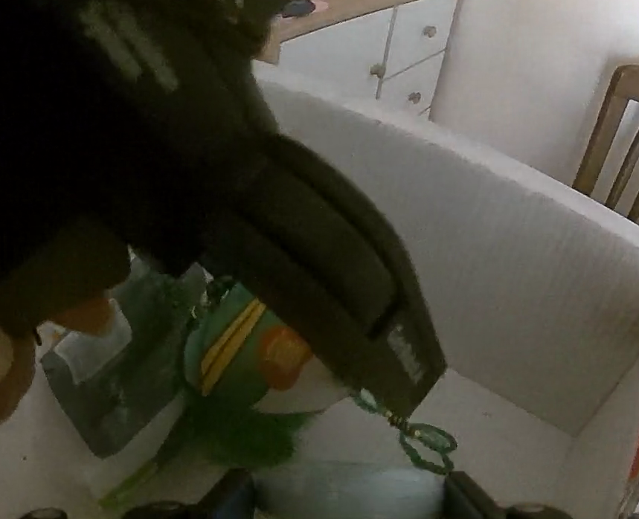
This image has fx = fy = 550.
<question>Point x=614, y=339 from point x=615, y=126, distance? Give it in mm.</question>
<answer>805mm.</answer>
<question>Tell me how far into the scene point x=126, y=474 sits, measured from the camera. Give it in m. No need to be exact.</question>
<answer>0.19m.</answer>
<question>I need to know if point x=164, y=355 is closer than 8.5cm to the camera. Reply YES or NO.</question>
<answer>NO.</answer>
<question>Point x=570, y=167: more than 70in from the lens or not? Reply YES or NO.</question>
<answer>NO.</answer>
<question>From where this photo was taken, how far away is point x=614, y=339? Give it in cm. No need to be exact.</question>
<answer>20cm.</answer>
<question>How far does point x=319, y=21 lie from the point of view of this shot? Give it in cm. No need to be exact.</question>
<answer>61cm.</answer>
